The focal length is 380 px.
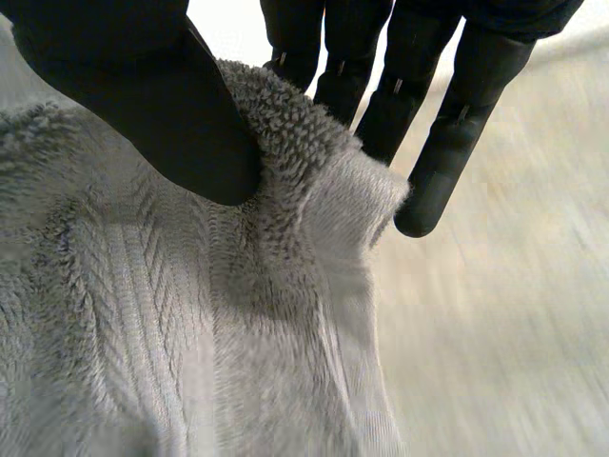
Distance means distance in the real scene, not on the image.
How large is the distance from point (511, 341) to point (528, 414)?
9.3cm

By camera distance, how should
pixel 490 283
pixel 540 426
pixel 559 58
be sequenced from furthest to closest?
pixel 559 58, pixel 490 283, pixel 540 426

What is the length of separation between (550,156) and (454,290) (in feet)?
0.995

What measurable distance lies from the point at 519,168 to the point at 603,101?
20.4cm

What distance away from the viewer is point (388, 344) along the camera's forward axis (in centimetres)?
57.6

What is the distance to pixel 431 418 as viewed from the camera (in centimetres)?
50.9

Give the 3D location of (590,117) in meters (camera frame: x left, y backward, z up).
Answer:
(-0.517, -0.663, 0.193)

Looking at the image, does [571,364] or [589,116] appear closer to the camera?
[571,364]

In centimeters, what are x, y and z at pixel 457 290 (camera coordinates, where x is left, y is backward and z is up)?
(-24.4, -58.4, -10.2)

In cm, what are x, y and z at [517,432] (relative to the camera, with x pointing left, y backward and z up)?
(-27.5, -47.2, -26.4)

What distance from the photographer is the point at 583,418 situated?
0.459 meters

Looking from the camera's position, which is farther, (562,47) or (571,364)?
(562,47)

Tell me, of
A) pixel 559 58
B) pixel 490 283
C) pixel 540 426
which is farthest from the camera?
pixel 559 58

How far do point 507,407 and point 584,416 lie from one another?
0.084 meters

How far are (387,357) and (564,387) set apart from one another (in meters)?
0.227

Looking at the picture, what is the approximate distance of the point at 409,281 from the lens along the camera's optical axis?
616mm

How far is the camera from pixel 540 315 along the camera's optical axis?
1.738 feet

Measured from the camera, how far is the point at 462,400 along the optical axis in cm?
50.8

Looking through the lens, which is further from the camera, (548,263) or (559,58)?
(559,58)

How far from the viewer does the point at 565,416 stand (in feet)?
1.526

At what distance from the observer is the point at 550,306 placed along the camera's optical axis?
533 mm

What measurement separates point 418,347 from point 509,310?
14.3 centimetres

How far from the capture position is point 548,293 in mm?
541
